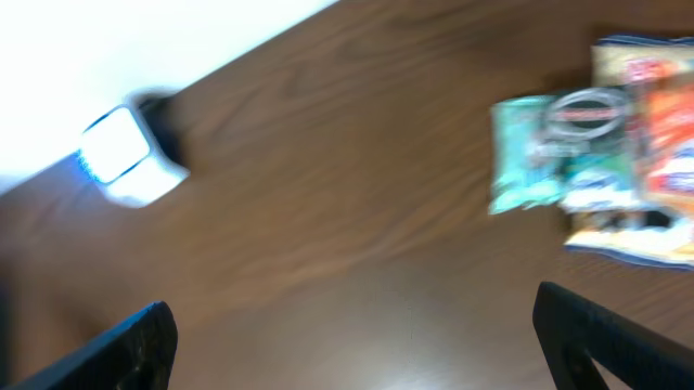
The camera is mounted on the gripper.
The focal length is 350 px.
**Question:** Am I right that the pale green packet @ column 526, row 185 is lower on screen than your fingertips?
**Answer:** No.

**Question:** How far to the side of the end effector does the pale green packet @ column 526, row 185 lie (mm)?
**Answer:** Right by 183 mm.

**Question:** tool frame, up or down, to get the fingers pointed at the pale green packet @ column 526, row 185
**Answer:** Down.

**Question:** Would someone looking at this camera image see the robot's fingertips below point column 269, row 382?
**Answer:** No.

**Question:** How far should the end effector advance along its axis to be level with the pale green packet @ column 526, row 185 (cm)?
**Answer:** Approx. 25.5 cm.

